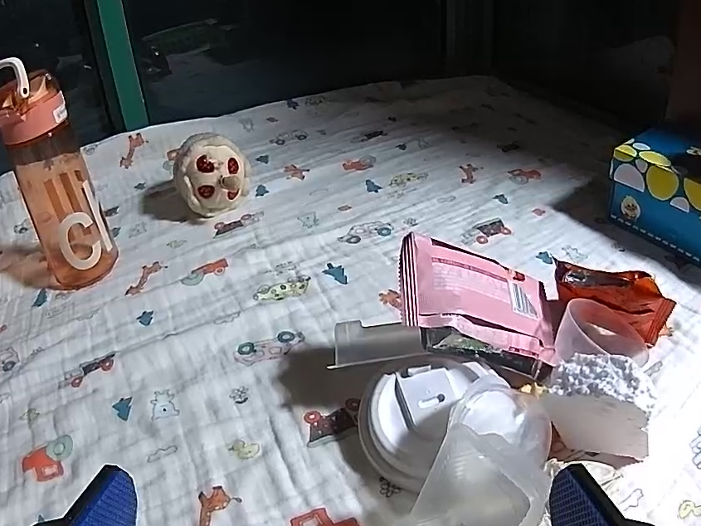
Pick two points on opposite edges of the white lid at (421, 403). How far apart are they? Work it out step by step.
Physical size ≈ 7.9 cm
Endpoints: (373, 464), (455, 361)
Size in pixels = √((455 − 373)² + (464 − 361)²) = 132 px
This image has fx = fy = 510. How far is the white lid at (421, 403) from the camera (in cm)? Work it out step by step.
Depth = focal length × physical size / size in pixels = 510 × 7.9 / 132 = 30.5 cm
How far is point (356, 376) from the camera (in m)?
0.355
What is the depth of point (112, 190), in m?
0.615
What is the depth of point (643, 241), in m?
0.446
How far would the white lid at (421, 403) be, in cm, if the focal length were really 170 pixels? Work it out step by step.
Depth = focal length × physical size / size in pixels = 170 × 7.9 / 132 = 10.2 cm
